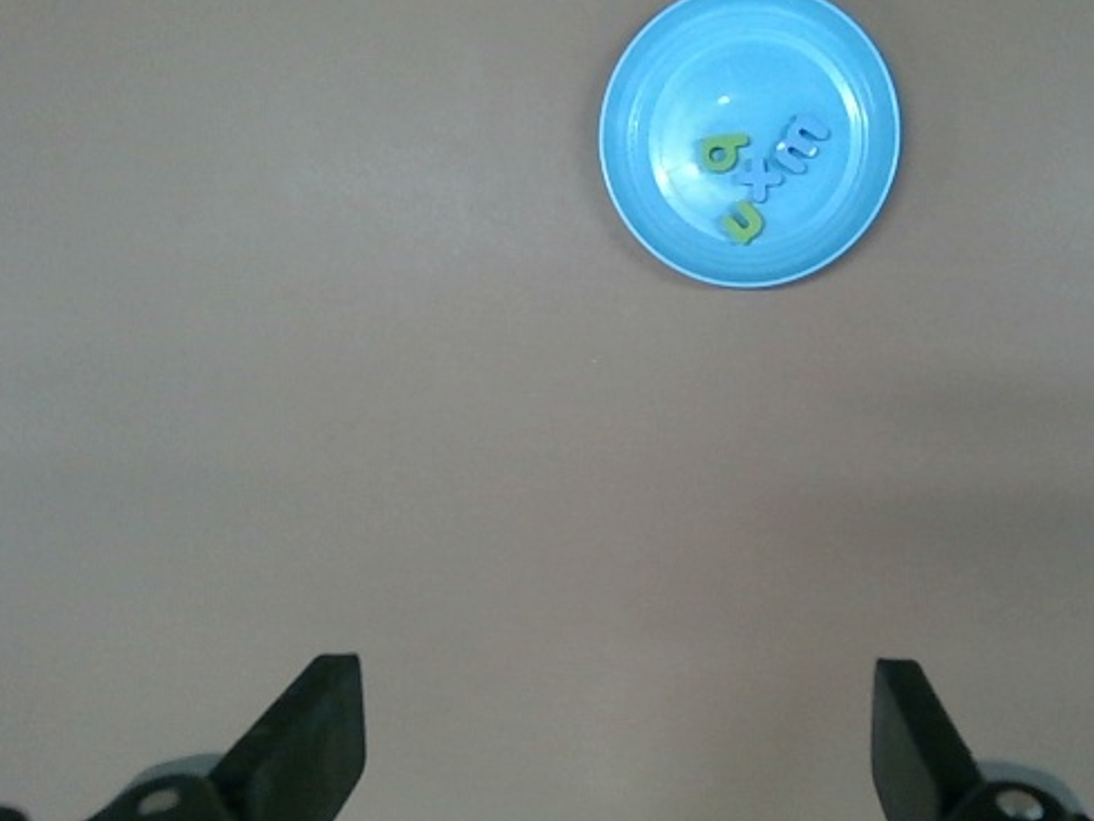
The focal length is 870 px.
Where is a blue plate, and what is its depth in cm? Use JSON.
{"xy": [750, 119], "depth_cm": 59.4}
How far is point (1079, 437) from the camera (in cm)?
61.0
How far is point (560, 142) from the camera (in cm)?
61.0
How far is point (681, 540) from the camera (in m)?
0.639
